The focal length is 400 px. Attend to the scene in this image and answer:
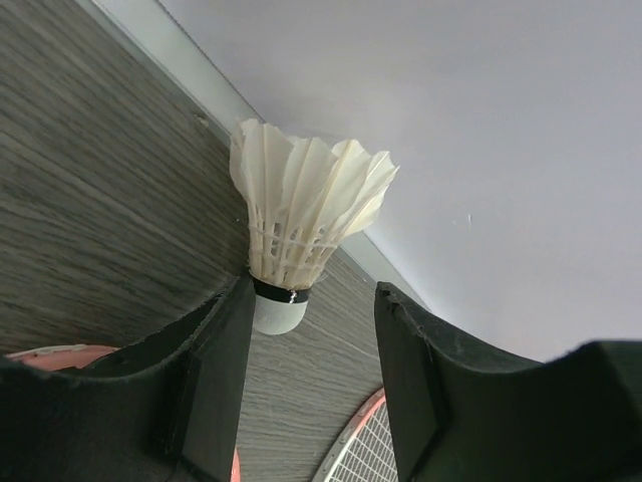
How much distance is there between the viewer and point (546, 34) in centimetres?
10.2

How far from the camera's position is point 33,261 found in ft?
0.346

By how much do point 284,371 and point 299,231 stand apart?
93mm

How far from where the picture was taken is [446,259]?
26.2 cm

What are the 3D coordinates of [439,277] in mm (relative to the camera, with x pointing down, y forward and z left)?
(26, 297, -89)

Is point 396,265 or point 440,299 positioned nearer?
point 396,265

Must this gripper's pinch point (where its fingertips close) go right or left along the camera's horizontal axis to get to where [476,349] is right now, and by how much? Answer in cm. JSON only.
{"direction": "right", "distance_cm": 3.6}

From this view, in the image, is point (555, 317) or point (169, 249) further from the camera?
point (555, 317)

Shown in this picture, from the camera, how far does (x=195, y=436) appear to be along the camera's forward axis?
8.1 centimetres

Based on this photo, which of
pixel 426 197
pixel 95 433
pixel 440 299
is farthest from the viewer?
pixel 440 299

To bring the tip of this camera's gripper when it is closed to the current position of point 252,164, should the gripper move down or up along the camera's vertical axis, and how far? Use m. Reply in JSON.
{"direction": "up", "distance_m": 0.044}

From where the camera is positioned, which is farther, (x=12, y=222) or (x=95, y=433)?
(x=12, y=222)

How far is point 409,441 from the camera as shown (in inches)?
3.69

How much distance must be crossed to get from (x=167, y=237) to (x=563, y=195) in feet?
0.510

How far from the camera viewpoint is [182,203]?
0.141 meters

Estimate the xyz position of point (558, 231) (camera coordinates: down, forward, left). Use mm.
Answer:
(-6, 185, -112)

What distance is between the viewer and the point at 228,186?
0.157 meters

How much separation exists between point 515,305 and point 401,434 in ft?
0.775

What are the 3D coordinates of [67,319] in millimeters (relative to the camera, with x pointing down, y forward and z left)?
(22, 114, 74)

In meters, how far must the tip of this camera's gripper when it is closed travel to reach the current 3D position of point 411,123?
0.075

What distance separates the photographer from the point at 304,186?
0.422 ft

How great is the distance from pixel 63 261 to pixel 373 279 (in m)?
0.189

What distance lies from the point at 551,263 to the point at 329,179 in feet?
0.518

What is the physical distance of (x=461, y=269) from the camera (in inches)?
10.57

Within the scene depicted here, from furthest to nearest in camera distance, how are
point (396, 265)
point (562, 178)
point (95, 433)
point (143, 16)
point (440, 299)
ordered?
point (440, 299), point (396, 265), point (562, 178), point (143, 16), point (95, 433)

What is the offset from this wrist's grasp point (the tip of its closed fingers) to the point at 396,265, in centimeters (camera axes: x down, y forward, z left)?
(-0.1, 14.6, -5.9)

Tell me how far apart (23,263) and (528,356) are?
45.9 cm
